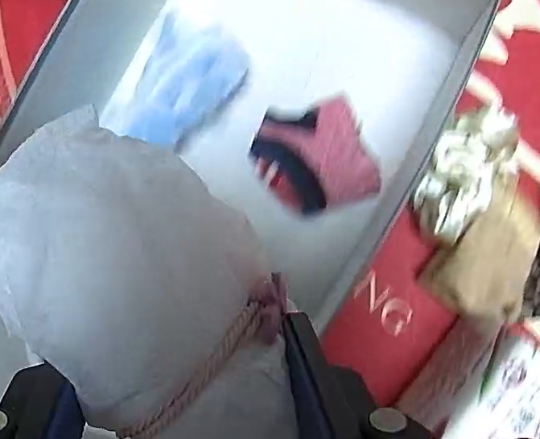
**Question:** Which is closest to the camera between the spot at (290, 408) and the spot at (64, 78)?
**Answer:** The spot at (290, 408).

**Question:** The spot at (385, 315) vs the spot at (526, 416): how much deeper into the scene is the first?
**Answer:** Something like 102 mm.

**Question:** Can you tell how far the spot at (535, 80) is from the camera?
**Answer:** Roughly 295 mm from the viewpoint.

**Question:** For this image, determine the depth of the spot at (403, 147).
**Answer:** Estimated at 306 mm.

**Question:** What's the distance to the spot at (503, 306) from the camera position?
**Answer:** Approximately 248 mm.

